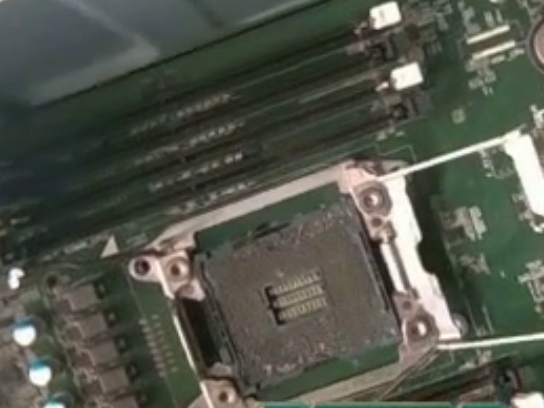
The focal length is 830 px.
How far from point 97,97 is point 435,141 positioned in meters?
0.12

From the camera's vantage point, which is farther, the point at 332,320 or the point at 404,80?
the point at 332,320

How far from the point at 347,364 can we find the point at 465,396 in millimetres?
42

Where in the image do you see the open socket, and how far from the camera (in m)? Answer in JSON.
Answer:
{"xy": [293, 301], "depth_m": 0.288}

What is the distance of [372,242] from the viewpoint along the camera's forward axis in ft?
0.93

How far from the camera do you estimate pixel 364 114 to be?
0.28 meters

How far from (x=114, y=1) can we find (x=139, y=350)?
0.14 meters

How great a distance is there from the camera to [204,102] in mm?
288

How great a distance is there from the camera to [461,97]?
281 mm

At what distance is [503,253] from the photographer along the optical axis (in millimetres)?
282

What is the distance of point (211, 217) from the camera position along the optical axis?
291 millimetres

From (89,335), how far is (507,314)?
0.14 metres

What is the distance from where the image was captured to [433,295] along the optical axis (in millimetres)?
273

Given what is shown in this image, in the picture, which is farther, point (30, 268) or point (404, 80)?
point (30, 268)

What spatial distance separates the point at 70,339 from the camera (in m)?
0.30

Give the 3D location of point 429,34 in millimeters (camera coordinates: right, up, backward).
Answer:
(54, 58, -280)

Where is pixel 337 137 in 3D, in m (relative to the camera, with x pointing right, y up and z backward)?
(0.022, 0.022, -0.282)
